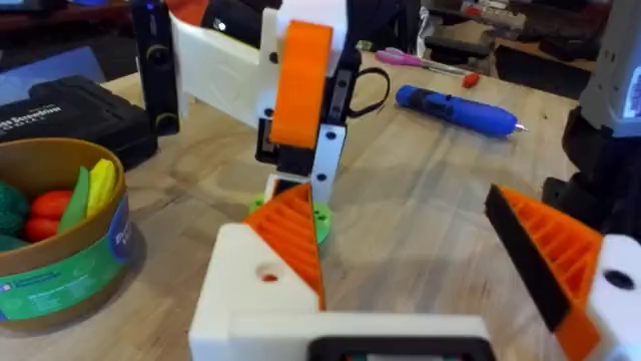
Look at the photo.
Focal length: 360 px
Of the screwdriver at (x=456, y=108) and the spot at pixel (x=154, y=209), the camera is closer to the spot at pixel (x=154, y=209).
The spot at pixel (x=238, y=207) and the screwdriver at (x=456, y=108) are 0.409 m apart.
By my estimate, the spot at pixel (x=70, y=269) is 0.253 m from the camera.
Straight-line distance, the spot at pixel (x=384, y=207) to the spot at pixel (x=154, y=209): 0.263 m.
Along the camera's viewing axis, the spot at pixel (x=14, y=58) is 1.340 m out.
The spot at pixel (x=238, y=207) sits 0.416 m from the camera.
The spot at pixel (x=14, y=58) and the spot at pixel (x=70, y=269) are 1.530 m apart.
From where the picture was taken, the spot at pixel (x=155, y=56) is about 0.296 m away.
